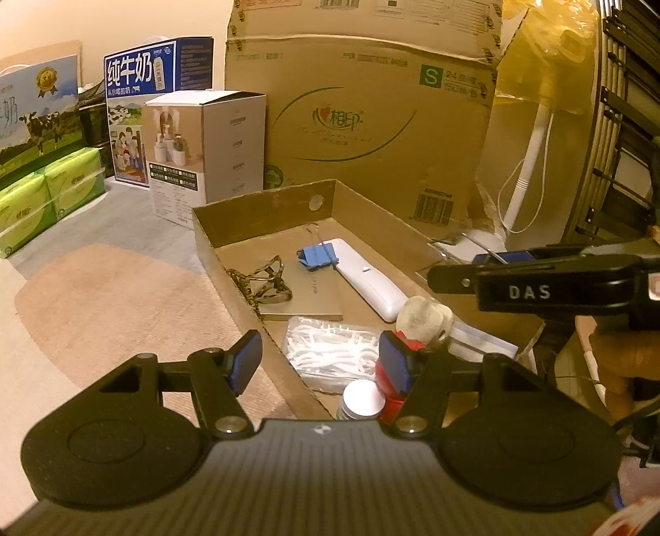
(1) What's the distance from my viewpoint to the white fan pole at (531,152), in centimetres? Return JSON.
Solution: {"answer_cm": 68.1}
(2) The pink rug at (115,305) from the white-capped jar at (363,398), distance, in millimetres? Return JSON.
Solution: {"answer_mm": 272}
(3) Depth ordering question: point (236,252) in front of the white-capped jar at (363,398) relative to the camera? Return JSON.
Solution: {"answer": false}
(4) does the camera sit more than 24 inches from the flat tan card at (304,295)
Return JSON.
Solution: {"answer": false}
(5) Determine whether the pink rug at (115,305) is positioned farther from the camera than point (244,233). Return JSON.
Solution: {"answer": false}
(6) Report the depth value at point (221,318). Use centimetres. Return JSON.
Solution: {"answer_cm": 28.9}
